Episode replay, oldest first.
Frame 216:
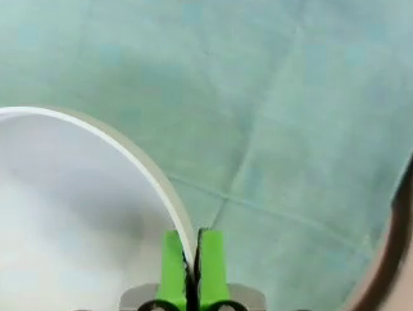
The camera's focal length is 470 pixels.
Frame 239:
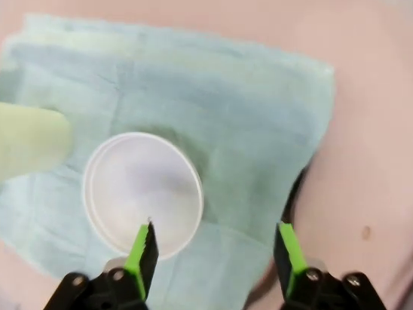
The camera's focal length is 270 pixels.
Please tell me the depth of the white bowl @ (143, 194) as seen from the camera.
271 millimeters
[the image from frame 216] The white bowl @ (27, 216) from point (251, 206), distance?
127 millimeters
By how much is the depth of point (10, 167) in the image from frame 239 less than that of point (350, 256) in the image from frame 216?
50 millimeters
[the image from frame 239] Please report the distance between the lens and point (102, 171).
246 millimeters
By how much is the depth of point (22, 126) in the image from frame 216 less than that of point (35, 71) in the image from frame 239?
136 millimeters
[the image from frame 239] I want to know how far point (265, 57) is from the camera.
249 millimeters
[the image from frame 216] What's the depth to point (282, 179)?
252 millimeters
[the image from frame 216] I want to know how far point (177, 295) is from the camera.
117 millimeters
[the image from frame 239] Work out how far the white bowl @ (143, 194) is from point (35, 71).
220 millimeters
